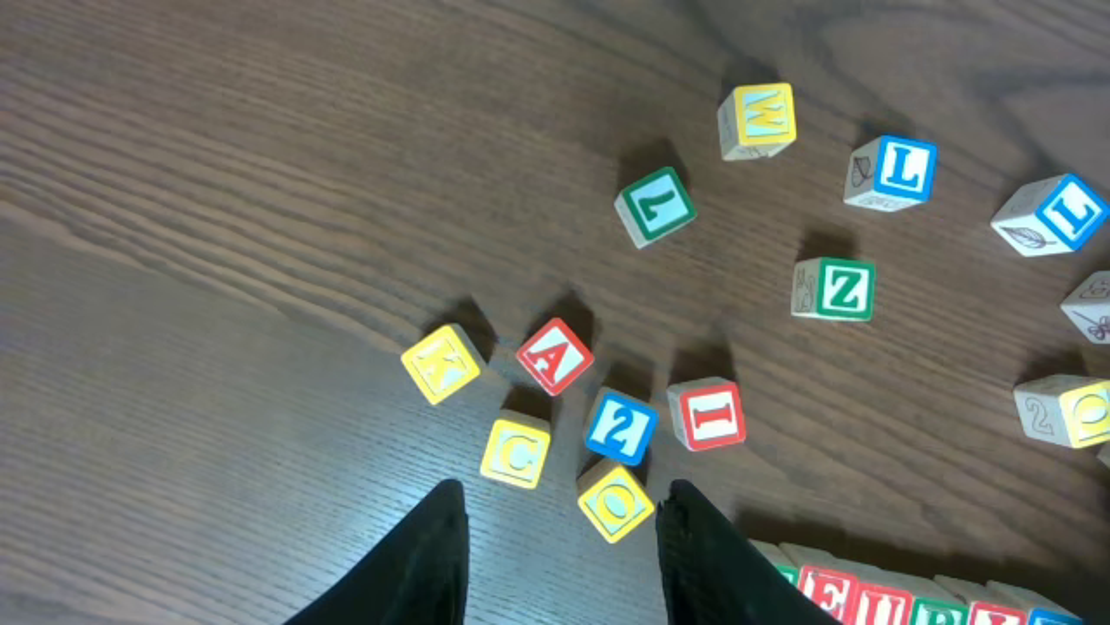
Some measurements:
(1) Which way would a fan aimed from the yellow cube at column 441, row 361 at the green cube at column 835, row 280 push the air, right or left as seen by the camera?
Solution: right
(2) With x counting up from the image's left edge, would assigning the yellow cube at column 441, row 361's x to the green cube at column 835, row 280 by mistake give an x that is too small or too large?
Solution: too small
